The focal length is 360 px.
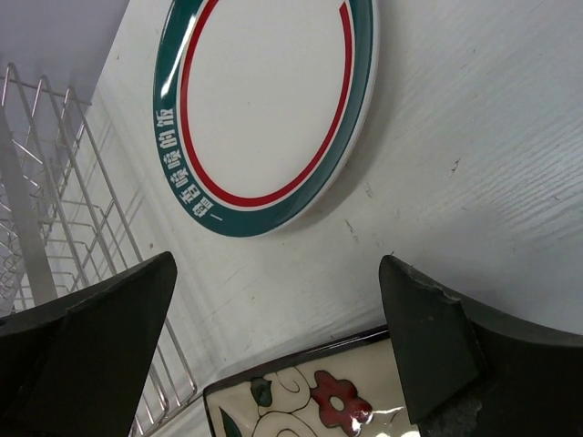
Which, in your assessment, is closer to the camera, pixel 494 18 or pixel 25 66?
pixel 494 18

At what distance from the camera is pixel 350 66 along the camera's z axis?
0.613 feet

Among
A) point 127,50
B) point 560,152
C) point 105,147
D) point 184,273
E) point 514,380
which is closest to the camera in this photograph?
point 514,380

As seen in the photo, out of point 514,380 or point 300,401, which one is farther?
point 300,401

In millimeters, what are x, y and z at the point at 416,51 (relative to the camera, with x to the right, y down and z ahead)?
(60, -83, 171)

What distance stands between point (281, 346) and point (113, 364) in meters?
0.155

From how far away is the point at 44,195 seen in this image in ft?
1.705

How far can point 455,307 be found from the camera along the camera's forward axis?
0.091m

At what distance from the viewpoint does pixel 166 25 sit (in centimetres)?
27.5

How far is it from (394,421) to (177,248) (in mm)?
226

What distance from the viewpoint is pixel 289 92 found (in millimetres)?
225

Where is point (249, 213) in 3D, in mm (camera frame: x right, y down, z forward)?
(-28, -7, 233)

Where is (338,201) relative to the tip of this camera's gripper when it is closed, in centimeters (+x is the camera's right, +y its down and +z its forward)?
(3.3, -2.9, 5.5)

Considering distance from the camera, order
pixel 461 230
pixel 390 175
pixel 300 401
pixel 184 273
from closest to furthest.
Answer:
pixel 461 230 < pixel 390 175 < pixel 300 401 < pixel 184 273

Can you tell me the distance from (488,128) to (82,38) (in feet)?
1.339

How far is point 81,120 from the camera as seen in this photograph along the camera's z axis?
444 millimetres

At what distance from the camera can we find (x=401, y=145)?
0.178m

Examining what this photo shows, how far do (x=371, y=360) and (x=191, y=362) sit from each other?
197mm

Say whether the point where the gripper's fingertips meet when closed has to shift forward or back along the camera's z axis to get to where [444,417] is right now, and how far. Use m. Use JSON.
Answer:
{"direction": "back", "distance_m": 0.058}

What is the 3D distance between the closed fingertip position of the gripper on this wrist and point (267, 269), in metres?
0.099

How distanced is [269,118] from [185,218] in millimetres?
126

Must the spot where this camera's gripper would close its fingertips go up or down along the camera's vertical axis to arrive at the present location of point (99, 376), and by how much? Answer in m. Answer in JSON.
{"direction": "down", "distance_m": 0.023}

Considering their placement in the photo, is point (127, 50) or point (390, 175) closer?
point (390, 175)

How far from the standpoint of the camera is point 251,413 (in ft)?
0.810

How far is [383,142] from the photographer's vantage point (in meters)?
0.184

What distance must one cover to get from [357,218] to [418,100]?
67mm

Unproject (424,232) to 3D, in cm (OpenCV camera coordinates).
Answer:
(6.4, 0.4, 17.3)
